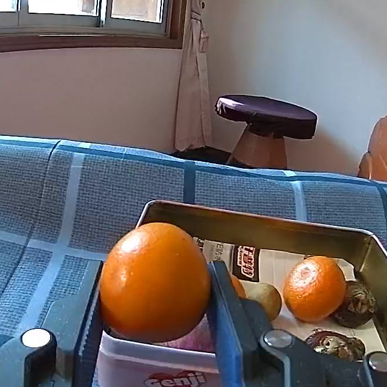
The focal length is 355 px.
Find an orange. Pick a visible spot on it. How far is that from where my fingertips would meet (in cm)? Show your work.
Where the fingertips would meet: at (155, 277), depth: about 12.9 cm
Orange: at (155, 281), depth: about 9.5 cm
Forward = object depth - fingertip depth = 9.5 - 12.9 = -3.4 cm
Right of the fingertips: about 0.0 cm
Down from the fingertips: about -0.8 cm
Total distance = sqrt(forward^2 + right^2 + down^2) = sqrt((-3.4)^2 + 0.0^2 + (-0.8)^2) = 3.5 cm
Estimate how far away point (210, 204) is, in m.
0.311
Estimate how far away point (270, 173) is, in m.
0.342
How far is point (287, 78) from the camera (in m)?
2.239
